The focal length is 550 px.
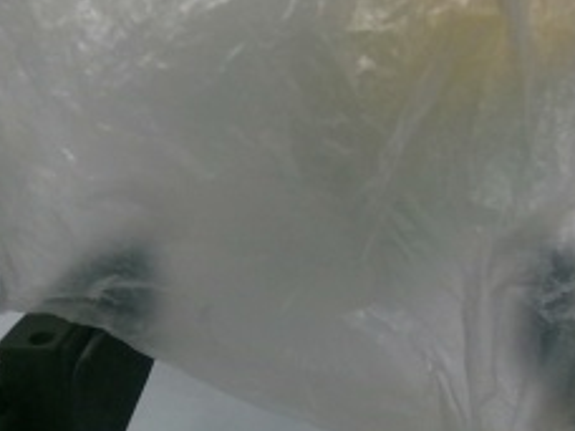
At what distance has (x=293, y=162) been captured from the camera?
0.278 ft

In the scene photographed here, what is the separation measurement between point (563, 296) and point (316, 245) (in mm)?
33

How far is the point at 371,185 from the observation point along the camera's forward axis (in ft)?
0.27

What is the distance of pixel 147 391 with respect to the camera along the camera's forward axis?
0.650 feet

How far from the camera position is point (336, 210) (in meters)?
0.08

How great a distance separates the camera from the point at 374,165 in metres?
0.08

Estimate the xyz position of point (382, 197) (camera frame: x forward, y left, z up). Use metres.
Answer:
(0.082, -0.014, 0.003)

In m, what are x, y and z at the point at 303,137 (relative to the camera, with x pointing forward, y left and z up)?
(0.086, -0.003, 0.012)

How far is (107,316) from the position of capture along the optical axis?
6.8 centimetres

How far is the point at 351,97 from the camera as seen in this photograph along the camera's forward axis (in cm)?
8.8

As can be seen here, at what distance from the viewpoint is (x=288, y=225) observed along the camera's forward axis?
8.1cm

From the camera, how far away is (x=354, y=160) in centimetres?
8.5

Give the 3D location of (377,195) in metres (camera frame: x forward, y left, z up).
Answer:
(0.082, -0.013, 0.003)

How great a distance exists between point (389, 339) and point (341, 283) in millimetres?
10
